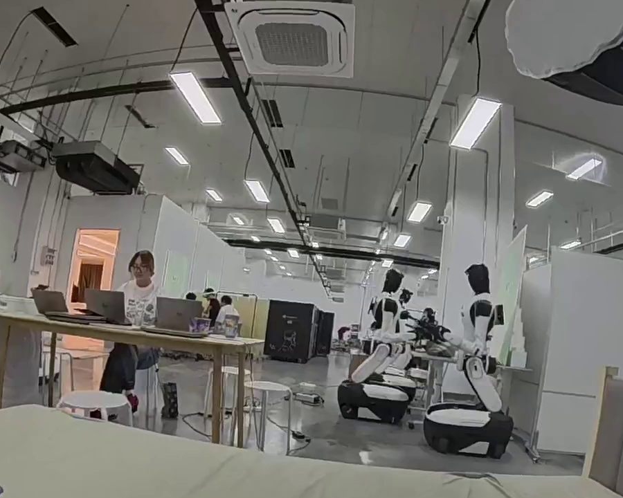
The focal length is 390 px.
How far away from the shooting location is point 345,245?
9.10 m

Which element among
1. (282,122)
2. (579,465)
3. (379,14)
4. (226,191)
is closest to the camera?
(579,465)

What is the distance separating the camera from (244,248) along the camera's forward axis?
9.01 meters

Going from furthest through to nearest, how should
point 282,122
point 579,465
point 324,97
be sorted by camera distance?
point 282,122 > point 324,97 > point 579,465

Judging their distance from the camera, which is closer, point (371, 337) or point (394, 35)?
point (371, 337)

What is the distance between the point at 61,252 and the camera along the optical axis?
706.3 cm

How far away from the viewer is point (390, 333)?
12.101 ft

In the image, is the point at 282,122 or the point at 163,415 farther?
the point at 282,122

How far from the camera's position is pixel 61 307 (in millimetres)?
2342

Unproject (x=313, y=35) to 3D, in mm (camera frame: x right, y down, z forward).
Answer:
(-15, -1846, 3133)

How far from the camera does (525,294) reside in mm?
3489

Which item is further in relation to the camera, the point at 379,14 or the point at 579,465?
the point at 379,14

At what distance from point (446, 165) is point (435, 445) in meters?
6.05

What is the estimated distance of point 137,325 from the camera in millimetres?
2283

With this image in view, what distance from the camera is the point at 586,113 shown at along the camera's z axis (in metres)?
5.57

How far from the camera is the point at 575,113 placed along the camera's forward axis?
567.1 centimetres

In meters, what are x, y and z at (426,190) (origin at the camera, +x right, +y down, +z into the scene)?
(2.374, -1.296, 8.115)

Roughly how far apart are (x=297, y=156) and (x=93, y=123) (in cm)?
459.6

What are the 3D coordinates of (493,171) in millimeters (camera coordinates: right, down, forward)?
(2939, -1391, 6068)

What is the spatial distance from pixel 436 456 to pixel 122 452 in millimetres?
2421

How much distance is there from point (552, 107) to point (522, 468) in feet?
19.59

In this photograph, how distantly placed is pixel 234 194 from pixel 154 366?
6.84 meters

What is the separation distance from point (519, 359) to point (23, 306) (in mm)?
4089
